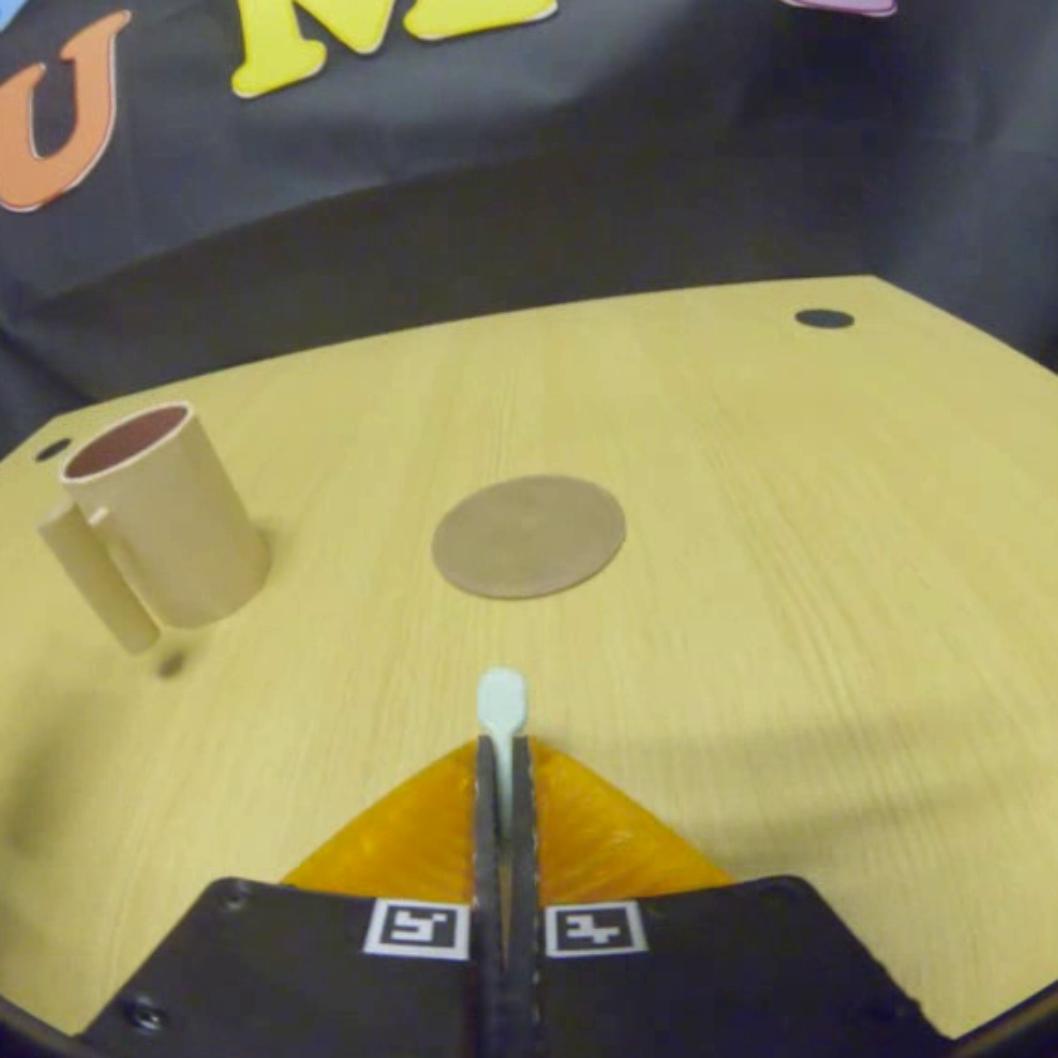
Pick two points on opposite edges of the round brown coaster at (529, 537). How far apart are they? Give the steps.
True span ≈ 9.2 cm
Edge pixels: (433, 556), (624, 518)
Span in pixels = √((624 - 433)² + (556 - 518)²) = 195 px
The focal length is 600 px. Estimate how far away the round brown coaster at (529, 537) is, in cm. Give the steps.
Depth = focal length · true span / span in pixels = 600 · 9.2 / 195 = 28.3 cm
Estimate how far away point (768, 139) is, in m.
0.437
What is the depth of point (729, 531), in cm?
25.6
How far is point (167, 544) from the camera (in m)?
0.231
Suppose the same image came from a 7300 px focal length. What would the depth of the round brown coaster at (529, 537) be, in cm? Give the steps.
Depth = focal length · true span / span in pixels = 7300 · 9.2 / 195 = 344.4 cm
